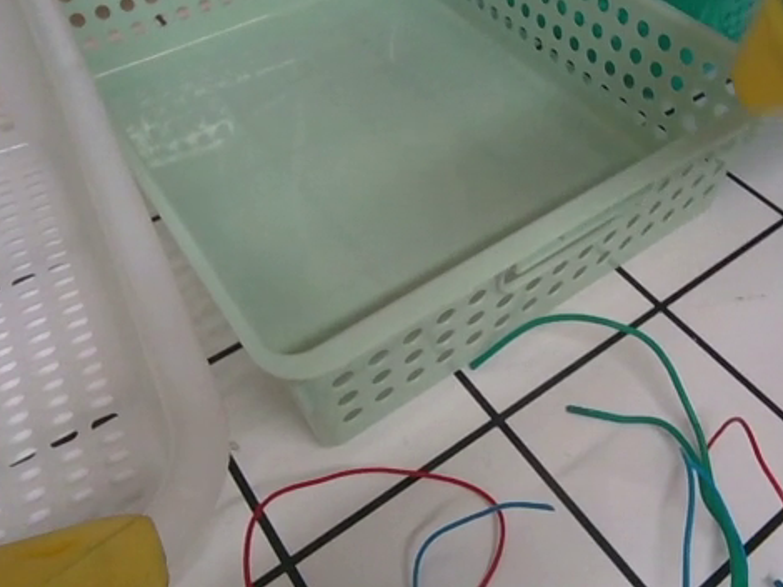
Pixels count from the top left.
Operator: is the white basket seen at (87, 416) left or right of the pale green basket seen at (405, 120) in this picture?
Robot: Left.
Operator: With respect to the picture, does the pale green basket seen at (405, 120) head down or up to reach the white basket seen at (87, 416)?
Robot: Down.
